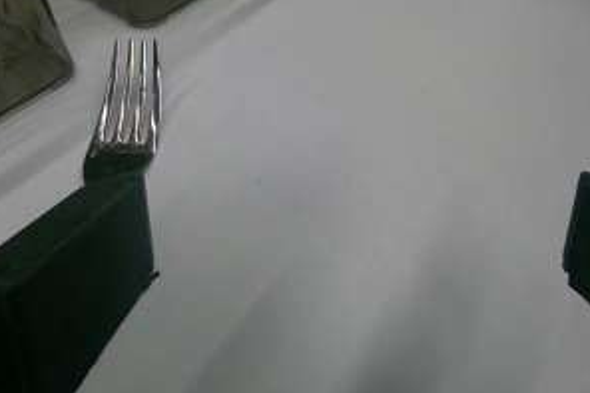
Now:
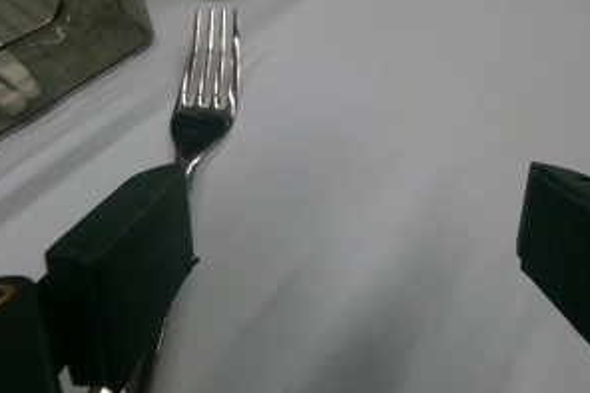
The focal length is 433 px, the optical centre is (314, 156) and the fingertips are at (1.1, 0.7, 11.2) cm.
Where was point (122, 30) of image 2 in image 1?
[38, 64]
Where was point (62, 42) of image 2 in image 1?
out of view
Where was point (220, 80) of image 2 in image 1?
[140, 115]
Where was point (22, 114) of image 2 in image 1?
out of view
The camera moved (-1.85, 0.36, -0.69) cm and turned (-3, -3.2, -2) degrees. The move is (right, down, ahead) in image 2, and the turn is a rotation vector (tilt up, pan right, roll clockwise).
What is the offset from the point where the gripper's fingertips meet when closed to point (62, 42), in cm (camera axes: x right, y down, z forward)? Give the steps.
Match in image 1: out of view, so can't triangulate
Depth by eye: about 15.7 cm
Right of the camera = (x - centre x) * depth / focal length = (62 - 314) * 15.7 / 433 = -9.1 cm
Down from the camera = (y - centre y) * depth / focal length = (42 - 156) * 15.7 / 433 = -4.1 cm
Offset = (right, down, depth) - fingertips = (-9.1, -4.1, 15.7) - (1.1, 0.7, 11.2) = (-10.2, -4.8, 4.5) cm
Would closing now pinch that exact spot? no
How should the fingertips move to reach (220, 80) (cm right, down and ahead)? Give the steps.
Match in image 1: (140, 115)
Lens distortion: small
With the camera's turn undone = (140, 115) rotated by (3, 3.2, 2) degrees = (168, 88)
Shift in x = 168 - 220 = -52 px
Pixels from centre = 168 - 314 = -146 px
Depth = (focal length * move right - pixels from centre * move ahead) / shift = (433 * (-1.85) - (-146) * (-0.69)) / (-52) = (-801.05 - 100.74) / (-52) = -901.79 / (-52) = 17.3 cm
Right of the camera = (x - centre x) * depth / focal length = (220 - 314) * 17.3 / 433 = -3.8 cm
Down from the camera = (y - centre y) * depth / focal length = (80 - 156) * 17.3 / 433 = -3.0 cm
Offset = (right, down, depth) - fingertips = (-3.8, -3.0, 17.3) - (1.1, 0.7, 11.2) = (-4.9, -3.7, 6.1) cm
Would closing now pinch that exact spot? no
